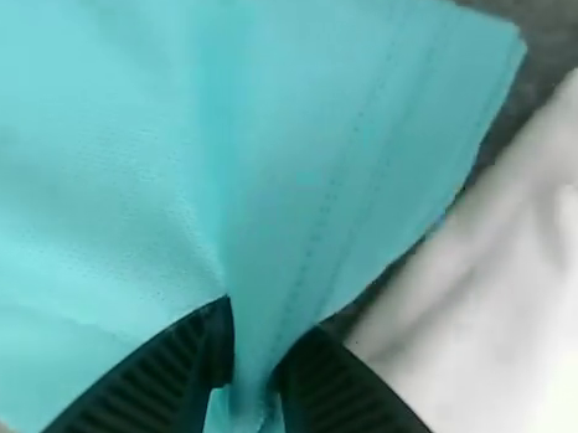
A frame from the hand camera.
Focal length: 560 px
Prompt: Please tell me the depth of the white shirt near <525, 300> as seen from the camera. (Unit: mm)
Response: approx. 140 mm

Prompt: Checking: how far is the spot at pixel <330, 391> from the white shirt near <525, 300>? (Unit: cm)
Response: approx. 6.5 cm

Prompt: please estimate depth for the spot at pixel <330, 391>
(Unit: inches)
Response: approx. 4.0 in

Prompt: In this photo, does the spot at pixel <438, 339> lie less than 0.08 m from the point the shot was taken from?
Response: no

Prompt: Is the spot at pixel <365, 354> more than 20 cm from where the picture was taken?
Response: no

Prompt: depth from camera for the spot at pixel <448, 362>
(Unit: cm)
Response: approx. 15.2 cm

